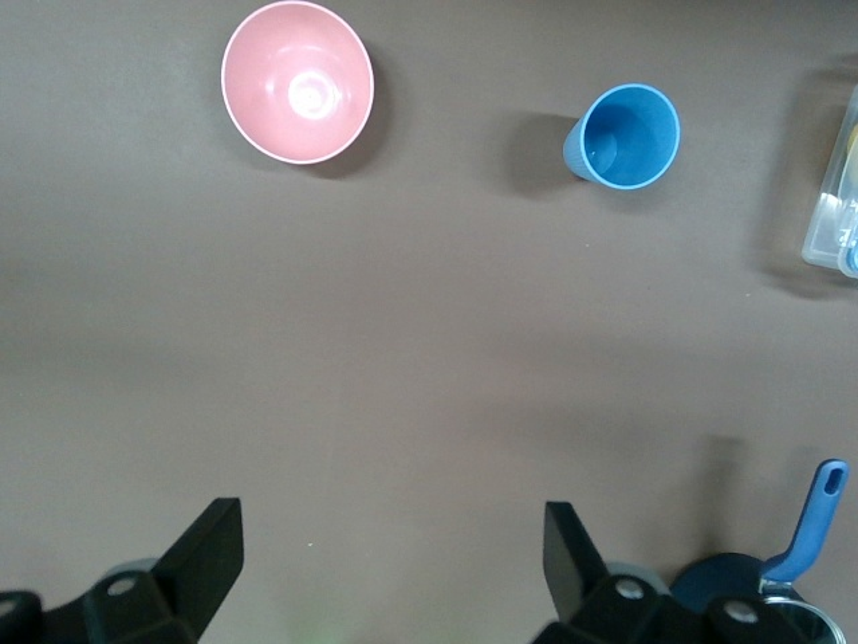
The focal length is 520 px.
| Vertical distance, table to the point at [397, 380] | 0 inches |
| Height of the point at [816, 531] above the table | 4 inches |
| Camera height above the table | 22 inches |
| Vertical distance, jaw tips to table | 16 inches |
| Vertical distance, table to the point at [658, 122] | 3 inches |
